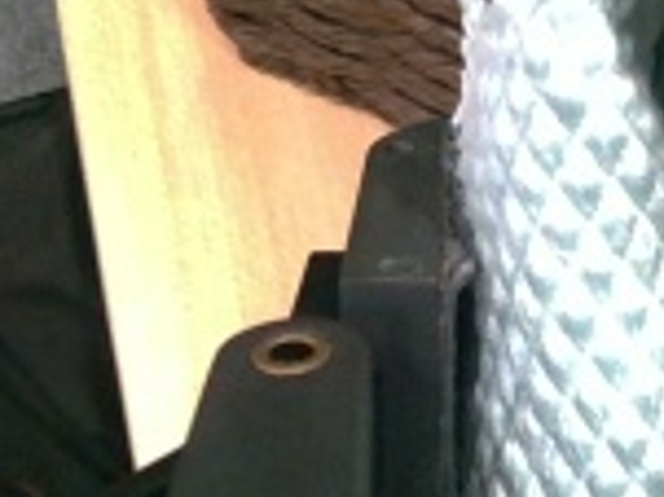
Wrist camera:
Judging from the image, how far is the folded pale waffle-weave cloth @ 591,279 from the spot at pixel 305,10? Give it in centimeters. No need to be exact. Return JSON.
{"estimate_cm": 14}
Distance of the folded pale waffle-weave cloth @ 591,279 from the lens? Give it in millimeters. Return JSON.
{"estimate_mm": 70}
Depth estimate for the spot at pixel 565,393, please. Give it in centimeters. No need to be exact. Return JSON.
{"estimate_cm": 7}
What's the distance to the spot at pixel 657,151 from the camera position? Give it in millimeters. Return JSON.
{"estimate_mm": 70}
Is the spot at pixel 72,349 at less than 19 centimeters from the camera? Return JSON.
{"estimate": false}
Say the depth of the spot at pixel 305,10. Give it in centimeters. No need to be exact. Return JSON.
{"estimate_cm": 20}
